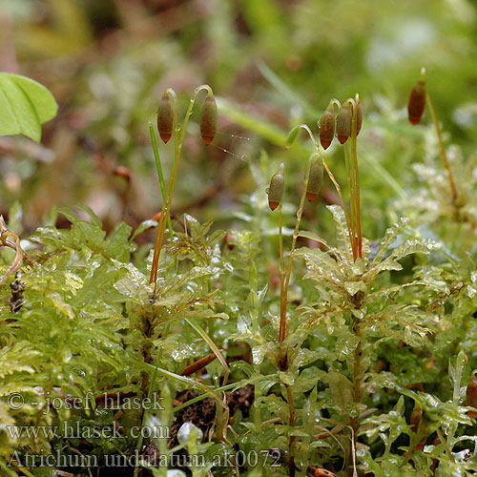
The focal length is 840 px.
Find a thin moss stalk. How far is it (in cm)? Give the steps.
Position in the image: (172, 178)
Opposite edges: (155, 293), (198, 87)
Apparent size = √((198 - 155)² + (293 - 87)²) = 210 px
Physical size ≈ 1.7 cm
Depth = focal length × physical size / apparent size = 840 × 1.7 / 210 = 6.8 cm
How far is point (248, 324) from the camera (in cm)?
6.5
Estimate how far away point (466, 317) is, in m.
0.070
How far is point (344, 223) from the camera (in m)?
0.070
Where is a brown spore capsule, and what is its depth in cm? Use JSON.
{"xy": [208, 119], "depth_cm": 6.4}
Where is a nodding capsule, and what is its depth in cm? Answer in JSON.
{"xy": [417, 100], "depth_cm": 7.5}
